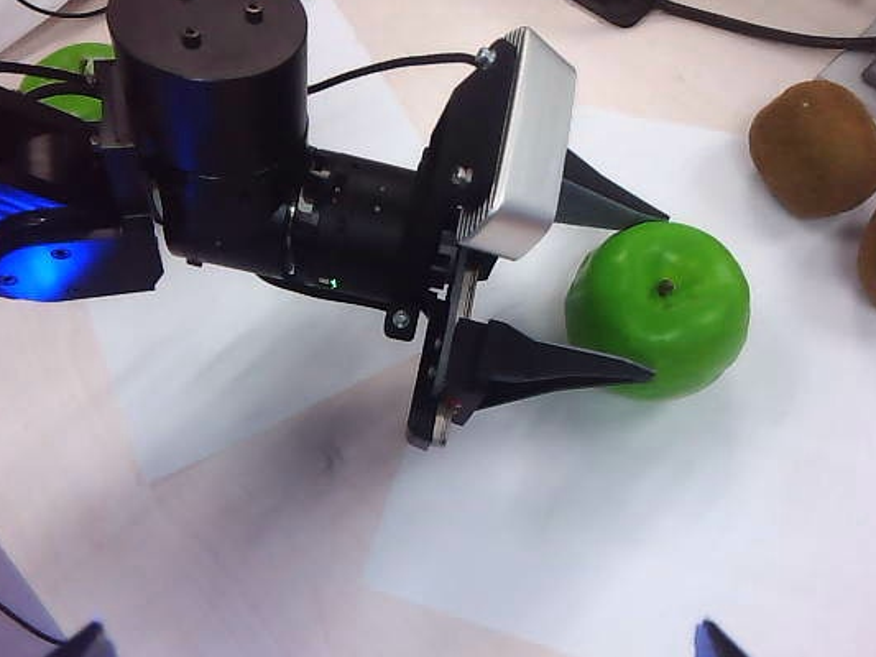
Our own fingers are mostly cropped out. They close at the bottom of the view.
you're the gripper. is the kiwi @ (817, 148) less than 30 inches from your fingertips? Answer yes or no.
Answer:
yes
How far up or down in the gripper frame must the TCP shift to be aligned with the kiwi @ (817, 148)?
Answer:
down: 1.3 inches
